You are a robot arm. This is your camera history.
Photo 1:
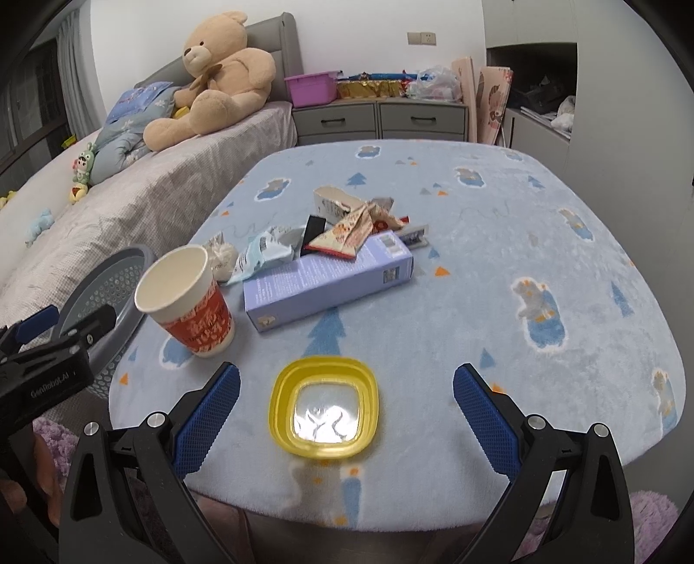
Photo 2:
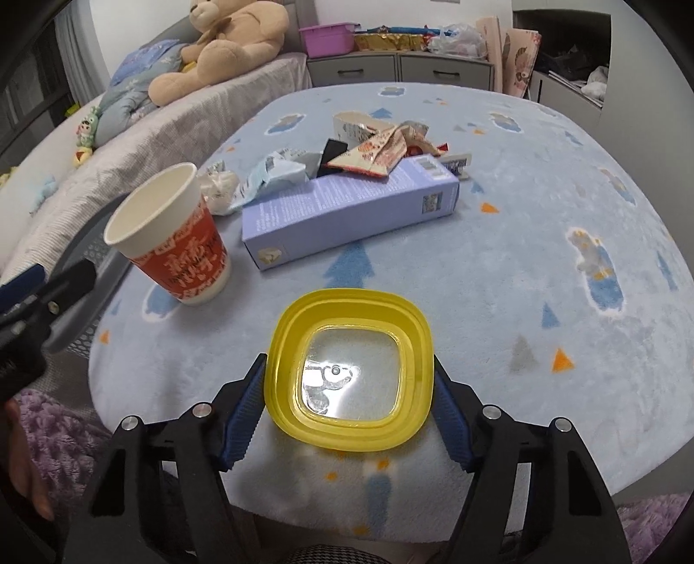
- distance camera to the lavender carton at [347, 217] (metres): 0.162
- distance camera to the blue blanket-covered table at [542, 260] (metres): 0.152
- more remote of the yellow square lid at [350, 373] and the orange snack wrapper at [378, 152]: orange snack wrapper
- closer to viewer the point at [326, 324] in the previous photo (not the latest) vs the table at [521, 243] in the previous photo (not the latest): point at [326, 324] in the previous photo (not the latest)
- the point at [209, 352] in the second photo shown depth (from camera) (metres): 0.146
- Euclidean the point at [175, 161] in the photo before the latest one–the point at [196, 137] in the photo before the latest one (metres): 0.415
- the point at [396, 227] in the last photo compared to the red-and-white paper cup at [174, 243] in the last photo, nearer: red-and-white paper cup at [174, 243] in the last photo
